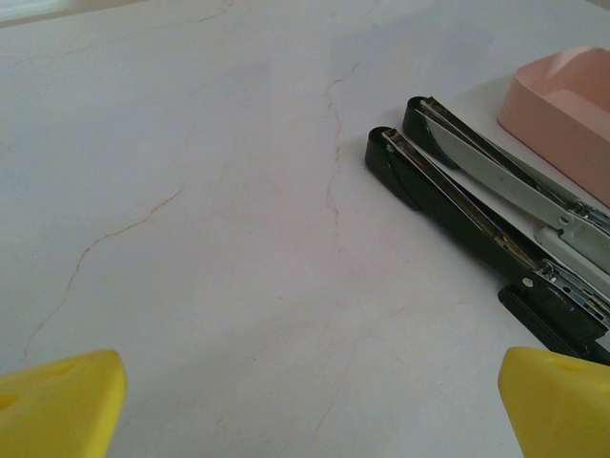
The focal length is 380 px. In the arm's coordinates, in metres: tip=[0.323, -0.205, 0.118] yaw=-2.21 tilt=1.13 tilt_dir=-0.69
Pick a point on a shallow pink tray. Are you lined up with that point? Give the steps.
Shallow pink tray: pixel (556, 109)
Going straight down, the gripper lands at: (291, 442)
Error right in the picture ~ 0.194 m
Error up in the picture ~ 0.214 m
Picture right, in the arm's axes = (cos(yaw), sin(yaw)) = (cos(-2.21), sin(-2.21)) = (-0.597, -0.803)
Picture up, in the arm's axes = (-sin(yaw), cos(yaw)) = (0.803, -0.597)
Move = error right * picture right + error up * picture up = 0.194 * (-0.597, -0.803) + 0.214 * (0.803, -0.597) = (0.056, -0.284) m
Target = tip + move = (0.323, -0.205) + (0.056, -0.284) = (0.379, -0.489) m
Distance to move = sqrt(0.056**2 + (-0.284)**2) = 0.289 m
Lined up (within 0.02 m)? 0.289 >= 0.02, so no
